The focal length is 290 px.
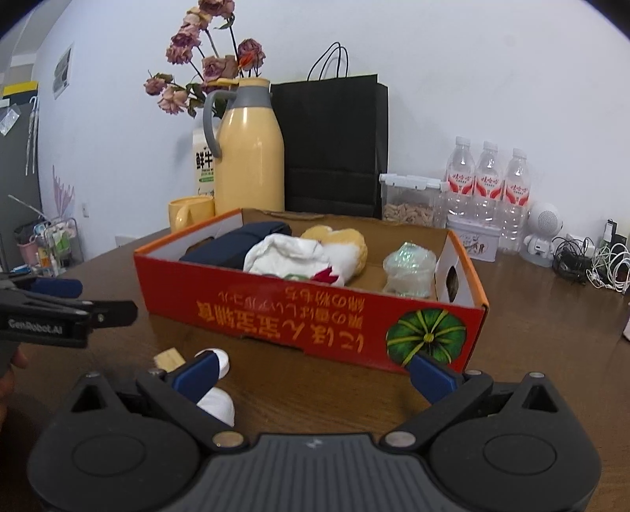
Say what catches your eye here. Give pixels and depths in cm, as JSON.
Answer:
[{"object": "small wooden block", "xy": [169, 359], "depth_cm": 20.7}]

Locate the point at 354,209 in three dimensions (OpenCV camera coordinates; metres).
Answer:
(0.076, -0.147, 0.562)

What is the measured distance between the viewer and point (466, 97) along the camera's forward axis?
0.468 m

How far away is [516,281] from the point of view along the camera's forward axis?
1.296 feet

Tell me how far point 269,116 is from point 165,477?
553 mm

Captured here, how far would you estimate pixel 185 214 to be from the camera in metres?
0.475

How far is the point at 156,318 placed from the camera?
0.283m

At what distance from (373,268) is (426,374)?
30.2 cm

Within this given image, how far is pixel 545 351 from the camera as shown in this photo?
232mm

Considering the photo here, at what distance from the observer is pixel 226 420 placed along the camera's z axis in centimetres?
15.8

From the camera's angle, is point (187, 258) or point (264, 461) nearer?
point (264, 461)

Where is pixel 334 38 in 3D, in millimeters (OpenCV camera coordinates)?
(45, -586, 516)

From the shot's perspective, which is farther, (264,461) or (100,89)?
(100,89)

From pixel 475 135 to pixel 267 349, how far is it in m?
0.590

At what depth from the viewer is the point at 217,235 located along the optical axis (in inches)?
15.76

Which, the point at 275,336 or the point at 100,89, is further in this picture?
the point at 100,89

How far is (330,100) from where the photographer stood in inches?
19.62

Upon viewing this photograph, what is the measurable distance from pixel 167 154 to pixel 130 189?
0.308 meters
